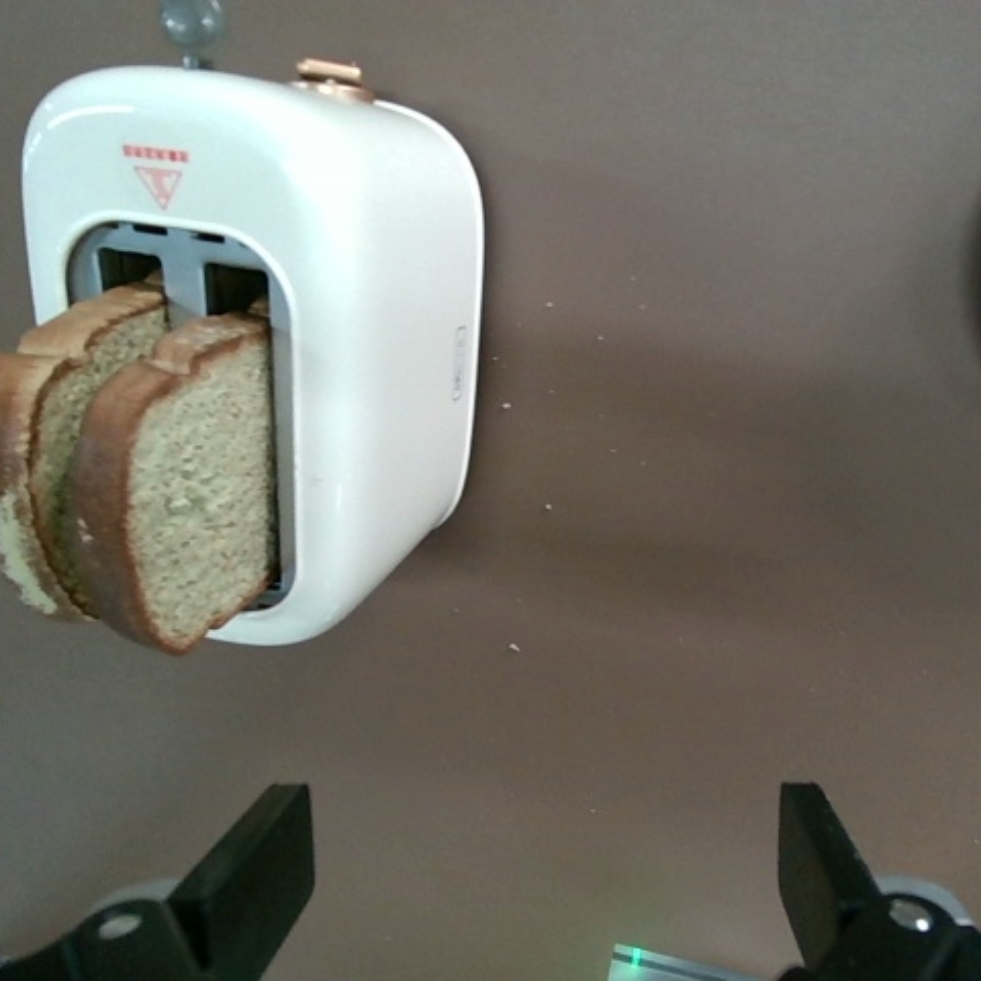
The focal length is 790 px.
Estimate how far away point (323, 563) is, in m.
0.317
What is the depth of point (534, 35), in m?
0.382
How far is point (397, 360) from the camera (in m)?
0.323
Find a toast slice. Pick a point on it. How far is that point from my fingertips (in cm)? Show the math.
Where the fingertips would meet: pixel (549, 798), depth ≈ 16.4 cm
Toast slice: pixel (31, 393), depth ≈ 23.6 cm
Ahead = object depth - fingertip depth = 23.6 - 16.4 = 7.2 cm
Right of the fingertips ≈ -16.1 cm
Down from the fingertips ≈ -9.4 cm
Straight-line distance = √(ahead² + right² + down²) = √(7.2² + (-16.1)² + (-9.4)²) = 20.0 cm
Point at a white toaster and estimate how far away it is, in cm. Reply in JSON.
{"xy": [313, 195], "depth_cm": 26.5}
